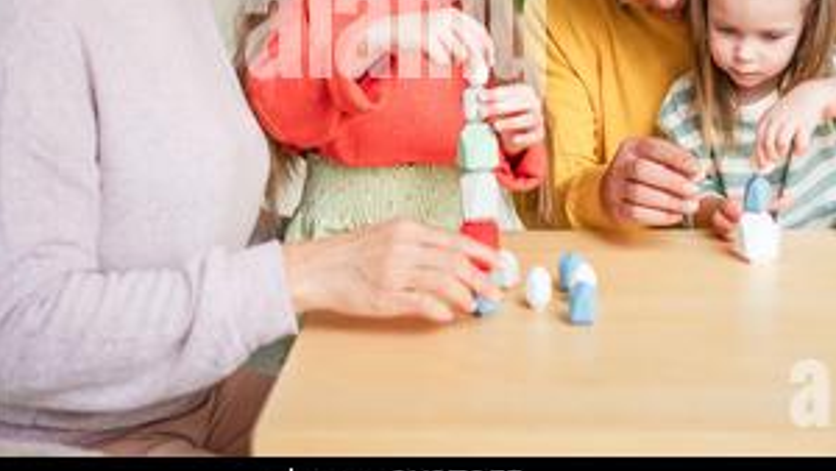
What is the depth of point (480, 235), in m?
1.26
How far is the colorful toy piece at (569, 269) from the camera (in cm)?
126.8
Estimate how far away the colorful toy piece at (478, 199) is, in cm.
125.3
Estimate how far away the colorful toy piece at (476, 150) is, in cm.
123.3
